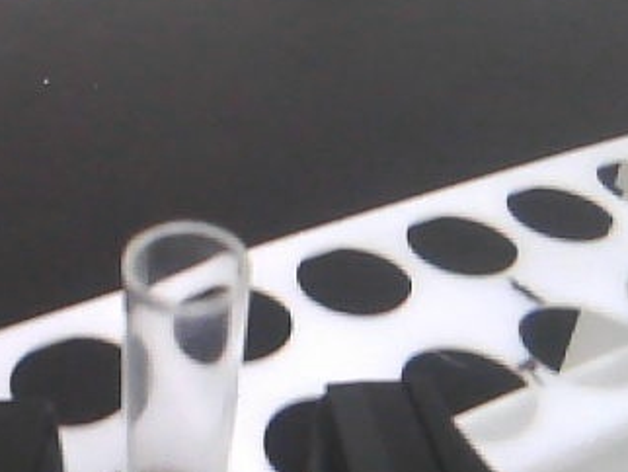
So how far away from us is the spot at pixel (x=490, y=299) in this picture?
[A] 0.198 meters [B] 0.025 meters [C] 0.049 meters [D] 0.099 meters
[A] 0.198 meters
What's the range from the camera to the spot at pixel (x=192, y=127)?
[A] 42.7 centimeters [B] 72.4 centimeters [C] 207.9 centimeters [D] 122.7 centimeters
[A] 42.7 centimeters
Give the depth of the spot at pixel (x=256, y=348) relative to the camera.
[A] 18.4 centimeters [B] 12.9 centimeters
[A] 18.4 centimeters
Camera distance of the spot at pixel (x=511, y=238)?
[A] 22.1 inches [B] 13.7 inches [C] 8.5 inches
[C] 8.5 inches
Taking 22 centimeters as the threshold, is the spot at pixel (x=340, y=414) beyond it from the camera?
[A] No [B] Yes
[A] No
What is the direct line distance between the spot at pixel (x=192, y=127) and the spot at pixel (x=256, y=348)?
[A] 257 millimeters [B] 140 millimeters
[A] 257 millimeters
